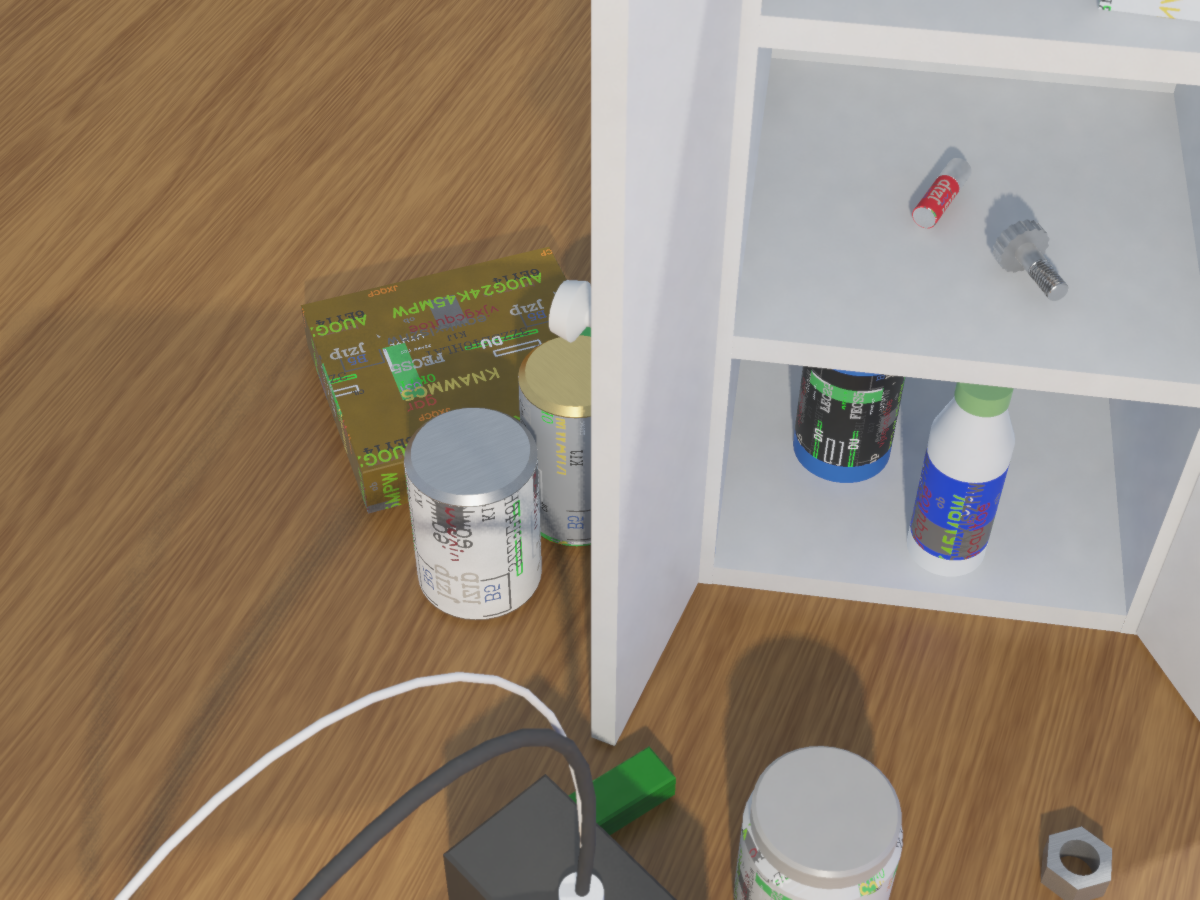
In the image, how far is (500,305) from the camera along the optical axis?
43.71 inches

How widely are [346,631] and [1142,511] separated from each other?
46.4 centimetres

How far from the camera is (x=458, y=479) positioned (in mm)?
909

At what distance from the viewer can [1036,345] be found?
84.7 centimetres

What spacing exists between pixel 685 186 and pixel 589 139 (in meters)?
0.600

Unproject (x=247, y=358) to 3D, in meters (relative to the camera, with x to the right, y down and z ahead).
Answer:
(-0.238, -0.062, 1.130)

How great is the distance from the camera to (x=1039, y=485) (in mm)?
1034

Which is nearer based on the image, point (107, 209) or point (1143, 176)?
point (1143, 176)

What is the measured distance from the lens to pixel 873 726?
93.3cm

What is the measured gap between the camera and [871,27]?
0.710 meters

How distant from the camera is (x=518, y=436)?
931mm

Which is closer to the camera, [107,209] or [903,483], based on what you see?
[903,483]

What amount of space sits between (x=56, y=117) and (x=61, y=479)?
0.391m

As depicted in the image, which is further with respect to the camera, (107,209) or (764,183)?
(107,209)

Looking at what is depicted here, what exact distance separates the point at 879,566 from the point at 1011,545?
0.271 feet

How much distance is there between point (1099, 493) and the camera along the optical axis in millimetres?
1030

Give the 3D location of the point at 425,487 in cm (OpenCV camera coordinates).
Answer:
(-9.5, 2.0, 90.8)
